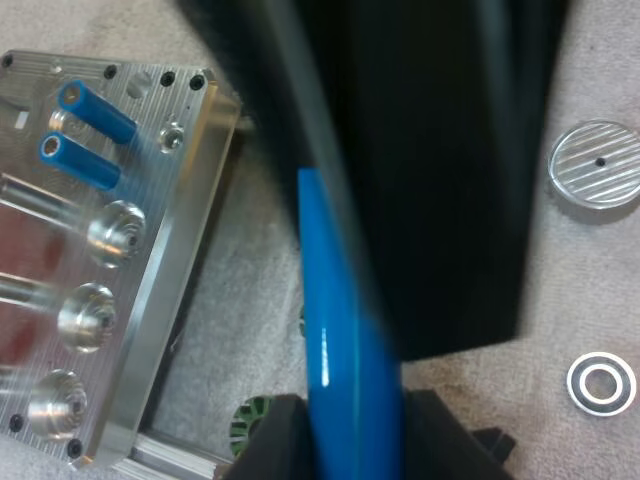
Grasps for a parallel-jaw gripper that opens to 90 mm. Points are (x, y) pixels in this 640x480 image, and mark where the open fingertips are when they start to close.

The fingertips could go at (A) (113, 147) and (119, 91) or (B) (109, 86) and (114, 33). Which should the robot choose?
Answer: A

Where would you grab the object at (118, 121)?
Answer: [[64, 125], [151, 122]]

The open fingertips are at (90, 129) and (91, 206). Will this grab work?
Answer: No

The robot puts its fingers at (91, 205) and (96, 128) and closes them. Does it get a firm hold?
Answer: No

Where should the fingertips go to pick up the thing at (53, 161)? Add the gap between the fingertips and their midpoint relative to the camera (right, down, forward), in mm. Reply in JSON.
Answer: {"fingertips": [[53, 175], [127, 160]], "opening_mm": 51, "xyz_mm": [-141, -48, 356]}

